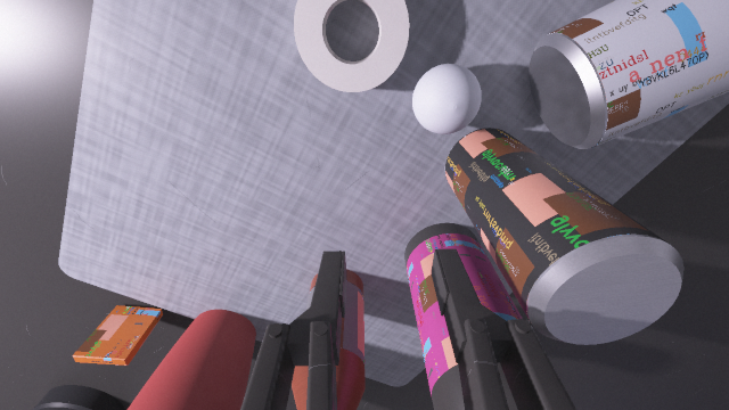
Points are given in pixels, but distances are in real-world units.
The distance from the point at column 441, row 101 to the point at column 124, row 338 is 12.6 inches.
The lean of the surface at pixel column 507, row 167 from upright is 0 deg.
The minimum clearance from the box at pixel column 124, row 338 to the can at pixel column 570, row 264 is 11.5 inches.
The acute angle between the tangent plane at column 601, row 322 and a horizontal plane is 0 deg.
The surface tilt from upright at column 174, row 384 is 5 deg.
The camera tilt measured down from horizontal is 60 deg.
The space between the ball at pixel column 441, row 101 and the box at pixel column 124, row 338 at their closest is 11.6 inches.
